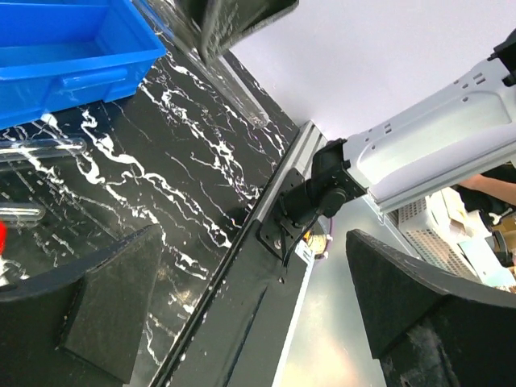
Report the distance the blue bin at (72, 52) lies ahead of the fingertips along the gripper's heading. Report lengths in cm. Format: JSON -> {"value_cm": 29.7}
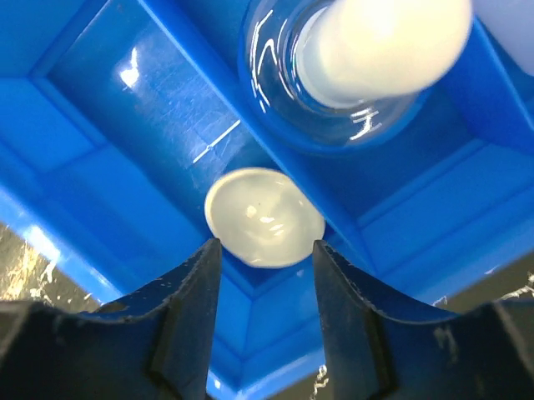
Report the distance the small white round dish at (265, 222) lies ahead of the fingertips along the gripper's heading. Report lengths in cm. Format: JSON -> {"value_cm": 2.6}
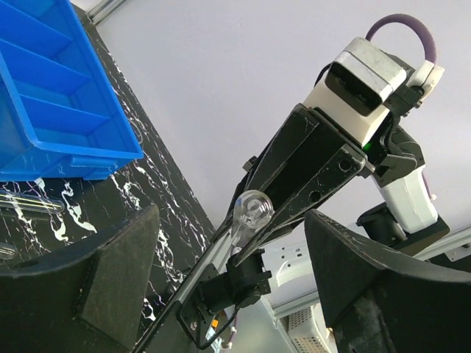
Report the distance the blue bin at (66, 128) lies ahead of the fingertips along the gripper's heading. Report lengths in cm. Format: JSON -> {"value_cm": 26.7}
